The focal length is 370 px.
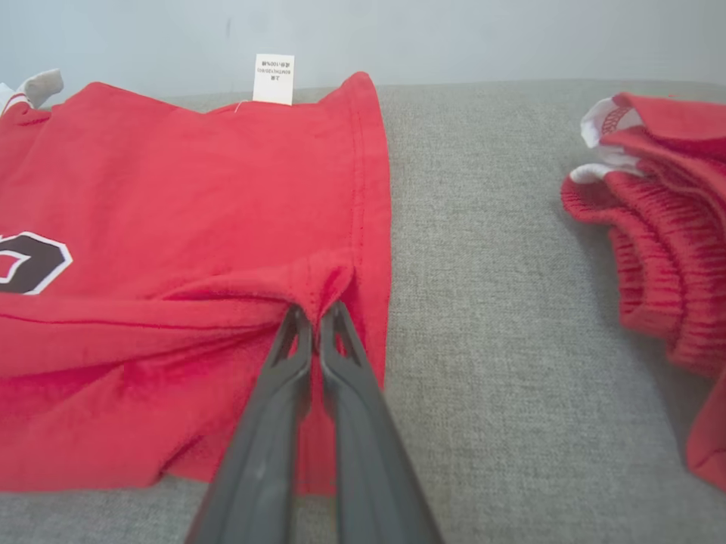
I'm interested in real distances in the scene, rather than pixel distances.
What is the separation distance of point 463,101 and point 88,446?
263 mm

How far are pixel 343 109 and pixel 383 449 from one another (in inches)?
8.12

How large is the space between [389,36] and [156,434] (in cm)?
40.1

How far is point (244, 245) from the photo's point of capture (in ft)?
0.52

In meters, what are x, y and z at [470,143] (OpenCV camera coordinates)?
(0.056, -0.067, 0.208)

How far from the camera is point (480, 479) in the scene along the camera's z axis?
0.335ft

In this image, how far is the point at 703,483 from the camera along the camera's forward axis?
0.10 m

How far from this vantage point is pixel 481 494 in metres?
0.10

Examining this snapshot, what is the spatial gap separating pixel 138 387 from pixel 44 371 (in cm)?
3.0

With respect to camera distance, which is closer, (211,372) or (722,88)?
(211,372)

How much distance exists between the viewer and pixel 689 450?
10.3cm

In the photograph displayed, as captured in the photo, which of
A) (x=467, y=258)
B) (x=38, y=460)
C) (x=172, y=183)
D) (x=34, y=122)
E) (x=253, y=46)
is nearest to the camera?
(x=38, y=460)

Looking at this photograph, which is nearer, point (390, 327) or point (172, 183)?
point (390, 327)

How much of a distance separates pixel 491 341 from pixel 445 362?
1.8cm

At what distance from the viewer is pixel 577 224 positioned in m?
0.16

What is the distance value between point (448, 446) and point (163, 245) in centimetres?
14.0

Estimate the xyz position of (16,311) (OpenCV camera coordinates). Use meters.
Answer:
(-0.113, 0.013, 0.109)

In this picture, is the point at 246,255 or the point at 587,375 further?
the point at 246,255

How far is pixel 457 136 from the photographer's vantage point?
21.4cm

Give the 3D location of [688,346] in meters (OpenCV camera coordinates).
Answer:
(0.086, 0.020, 0.103)

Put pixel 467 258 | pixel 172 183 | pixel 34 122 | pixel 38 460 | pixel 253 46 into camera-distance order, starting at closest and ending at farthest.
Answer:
pixel 38 460
pixel 467 258
pixel 172 183
pixel 34 122
pixel 253 46

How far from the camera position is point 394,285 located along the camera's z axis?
0.473 feet

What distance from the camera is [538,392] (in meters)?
0.12
